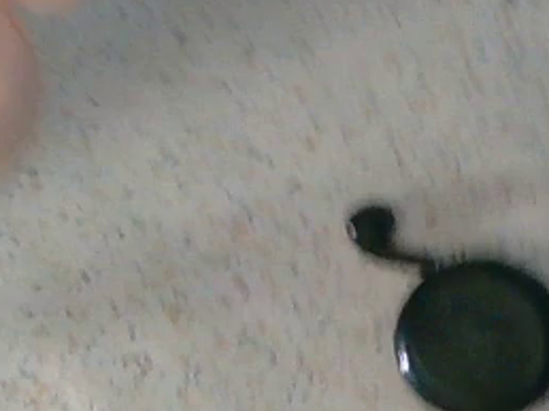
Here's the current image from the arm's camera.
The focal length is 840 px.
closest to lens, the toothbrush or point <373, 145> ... Toothbrush not visible.
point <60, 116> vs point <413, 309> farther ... Point <60, 116>.
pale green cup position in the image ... Not in this picture.
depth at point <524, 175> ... 26 centimetres.
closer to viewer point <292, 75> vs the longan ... Not found.
